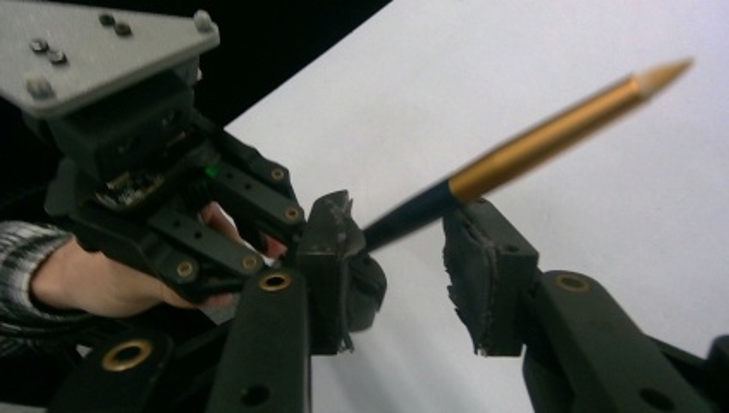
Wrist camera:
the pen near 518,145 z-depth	0.066 metres
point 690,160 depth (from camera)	0.203 metres
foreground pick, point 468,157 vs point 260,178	point 260,178
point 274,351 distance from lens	0.054 metres
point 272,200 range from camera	0.156 metres
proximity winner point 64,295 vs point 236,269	point 236,269
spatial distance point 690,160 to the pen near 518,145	0.205 metres
